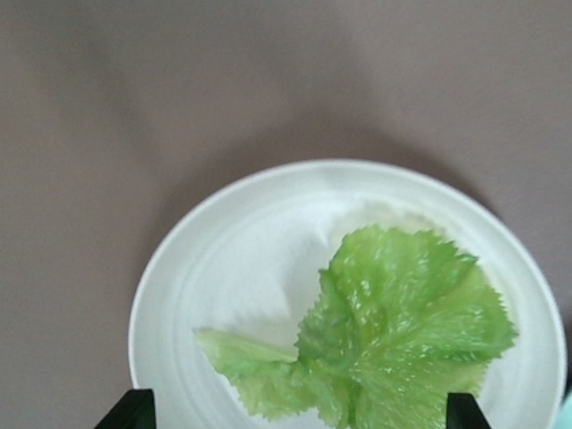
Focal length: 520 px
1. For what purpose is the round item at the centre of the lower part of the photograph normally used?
It is a plate, which is normally used for holding and serving food.
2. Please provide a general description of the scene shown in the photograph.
A green, ruffled lettuce leaf rests on a round white plate, which sits on a plain greyish-brown surface. Two dark gripper tips are visible near the bottom edge, and a small part of a pale teal object appears at the lower right.
3. Depth estimate for the spot at (501, 361), please. Report lengths in millimetres.
263 mm
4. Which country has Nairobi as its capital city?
Kenya
